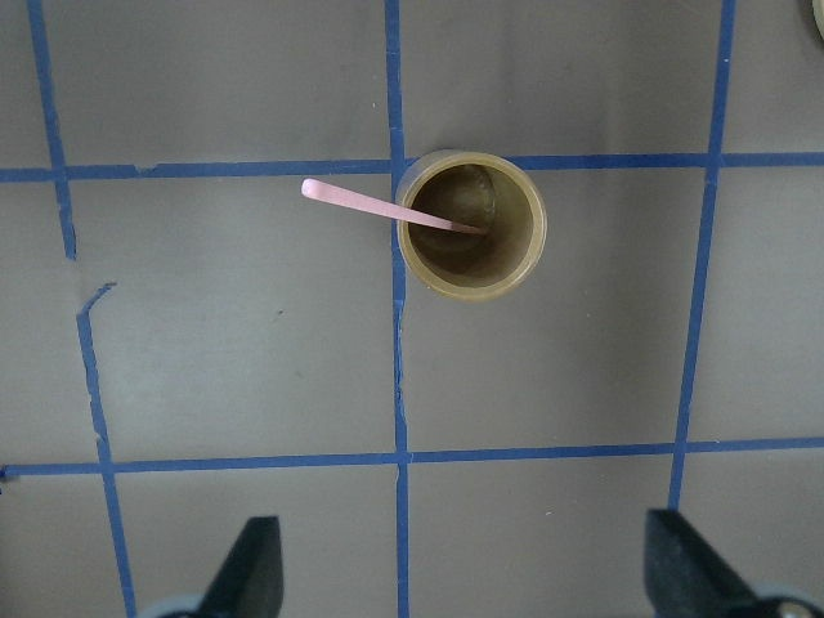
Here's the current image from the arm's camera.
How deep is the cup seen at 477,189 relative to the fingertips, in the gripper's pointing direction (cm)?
28.2

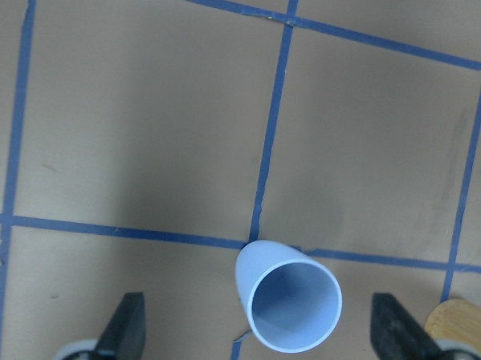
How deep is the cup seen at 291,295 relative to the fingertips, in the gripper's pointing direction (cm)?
20.3

